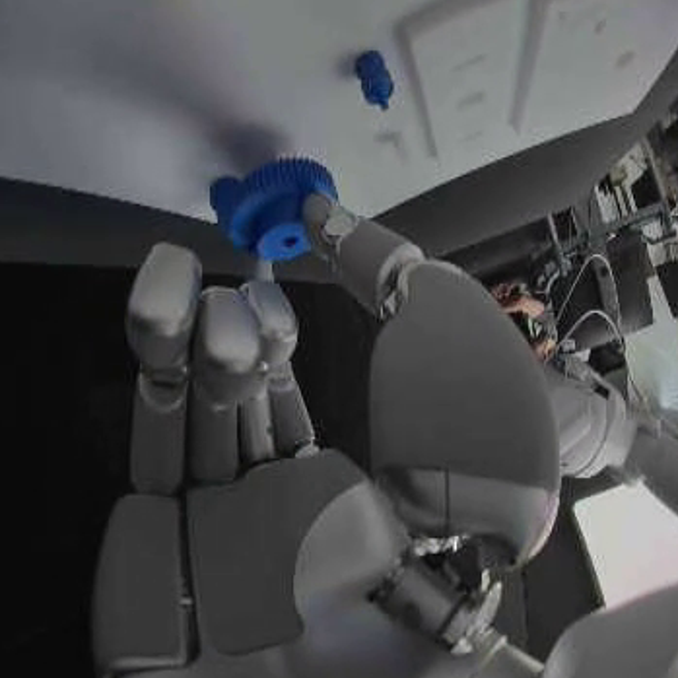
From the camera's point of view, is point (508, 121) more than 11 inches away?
nope

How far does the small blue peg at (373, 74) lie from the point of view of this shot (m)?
Roughly 0.083 meters.

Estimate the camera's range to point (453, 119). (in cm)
It's 12.6 centimeters away.

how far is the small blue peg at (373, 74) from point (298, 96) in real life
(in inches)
About 1.4 inches, straight-line.

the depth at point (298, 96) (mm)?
It's about 97 millimeters away.

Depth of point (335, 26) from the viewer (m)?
Depth: 0.069 meters.

